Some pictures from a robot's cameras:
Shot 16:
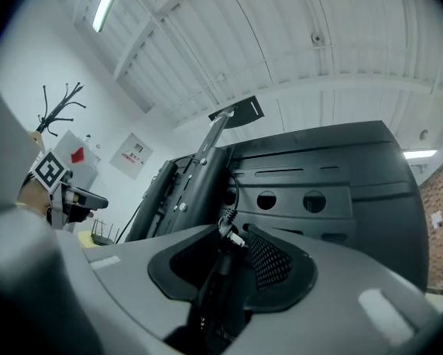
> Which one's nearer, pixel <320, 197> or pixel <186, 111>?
pixel <320, 197>
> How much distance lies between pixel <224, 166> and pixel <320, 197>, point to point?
about 18 centimetres
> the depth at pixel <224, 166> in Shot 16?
about 24 centimetres
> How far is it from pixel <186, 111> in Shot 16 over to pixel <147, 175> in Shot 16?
about 128 centimetres
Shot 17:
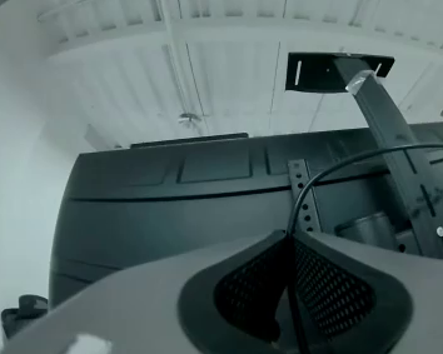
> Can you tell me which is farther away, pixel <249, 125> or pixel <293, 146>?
pixel <249, 125>
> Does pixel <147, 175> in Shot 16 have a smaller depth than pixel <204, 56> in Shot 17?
nope
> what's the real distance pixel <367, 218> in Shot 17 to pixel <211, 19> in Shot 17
about 147 centimetres
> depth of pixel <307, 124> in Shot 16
about 133 centimetres
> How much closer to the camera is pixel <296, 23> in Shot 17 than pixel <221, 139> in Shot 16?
129 centimetres
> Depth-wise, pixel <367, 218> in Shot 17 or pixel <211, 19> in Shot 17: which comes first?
pixel <367, 218> in Shot 17
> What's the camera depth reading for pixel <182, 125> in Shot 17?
about 161 centimetres
